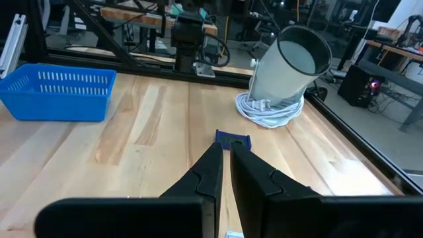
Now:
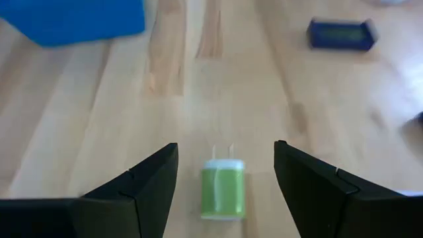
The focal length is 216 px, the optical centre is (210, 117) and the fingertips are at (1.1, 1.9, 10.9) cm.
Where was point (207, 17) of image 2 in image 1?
[151, 119]
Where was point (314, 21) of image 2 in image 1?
[218, 130]
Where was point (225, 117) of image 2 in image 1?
[144, 183]
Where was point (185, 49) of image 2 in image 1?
[129, 137]
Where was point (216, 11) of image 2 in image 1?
[158, 116]
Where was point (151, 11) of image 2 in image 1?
[112, 109]
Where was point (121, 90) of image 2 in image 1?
[71, 157]
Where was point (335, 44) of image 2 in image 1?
[228, 146]
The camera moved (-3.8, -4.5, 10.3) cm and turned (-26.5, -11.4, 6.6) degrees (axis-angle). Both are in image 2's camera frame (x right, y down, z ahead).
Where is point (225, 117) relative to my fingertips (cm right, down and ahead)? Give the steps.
Match in image 1: (144, 183)
Lens distortion: small
Without the rotation = (144, 183) rotated by (26.5, 11.4, -6.6) degrees = (193, 84)
Shift in y = 84 - 117 = -33 px
Pixels from centre = 84 - 117 = -33 px
Depth = (focal length · move down - pixels from centre · move ahead) / shift = (216 · (-4.5) - (-33) · 10.3) / (-33) = (-972 - (-339.9)) / (-33) = -632.1 / (-33) = 19.2 cm
Right of the camera = (x - centre x) · depth / focal length = (225 - 210) · 19.2 / 216 = 1.3 cm
Down from the camera = (y - centre y) · depth / focal length = (117 - 117) · 19.2 / 216 = 0.0 cm
From the fingertips = (right, down, depth) - fingertips = (1.3, 0.0, 19.2) - (1.1, 1.9, 10.9) = (0.2, -1.9, 8.3) cm
Between the fingers? no
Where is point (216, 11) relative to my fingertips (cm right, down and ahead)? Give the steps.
Match in image 1: (158, 116)
Lens distortion: small
Without the rotation = (158, 116) rotated by (26.5, 11.4, -6.6) degrees = (193, 14)
Shift in x = 193 - 216 = -23 px
Pixels from centre = 193 - 210 = -17 px
Depth = (focal length · move right - pixels from centre · move ahead) / shift = (216 · (-3.8) - (-17) · 10.3) / (-23) = (-820.8 - (-175.1)) / (-23) = -645.7 / (-23) = 28.1 cm
Right of the camera = (x - centre x) · depth / focal length = (216 - 210) · 28.1 / 216 = 0.8 cm
Down from the camera = (y - centre y) · depth / focal length = (11 - 117) · 28.1 / 216 = -13.8 cm
From the fingertips = (right, down, depth) - fingertips = (0.8, -13.8, 28.1) - (1.1, 1.9, 10.9) = (-0.3, -15.7, 17.2) cm
Between the fingers? no
